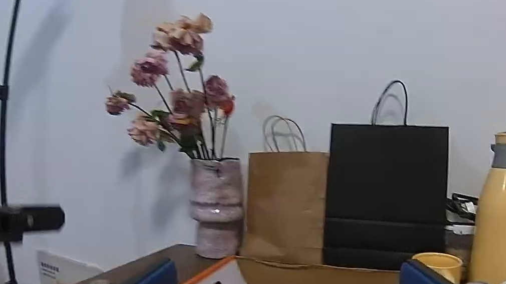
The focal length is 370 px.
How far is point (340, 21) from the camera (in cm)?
85.7
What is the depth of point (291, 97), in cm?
90.6
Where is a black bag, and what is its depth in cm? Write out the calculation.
Position in the image: (387, 174)
Endpoints: (328, 171), (447, 178)
Apparent size = sqrt((447 - 328)^2 + (178 - 171)^2) = 119 px
Physical size ≈ 24.9 cm
Distance from the camera = focal length * physical size / apparent size = 370 * 24.9 / 119 = 77.4 cm
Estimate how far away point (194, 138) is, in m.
0.856
